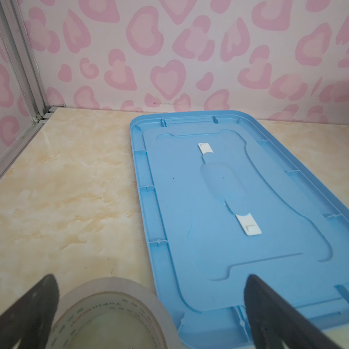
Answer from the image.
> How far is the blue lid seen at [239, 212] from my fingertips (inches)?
7.3 in
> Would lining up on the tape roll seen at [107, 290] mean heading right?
no
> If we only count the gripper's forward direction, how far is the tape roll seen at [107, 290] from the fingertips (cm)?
2.9 cm
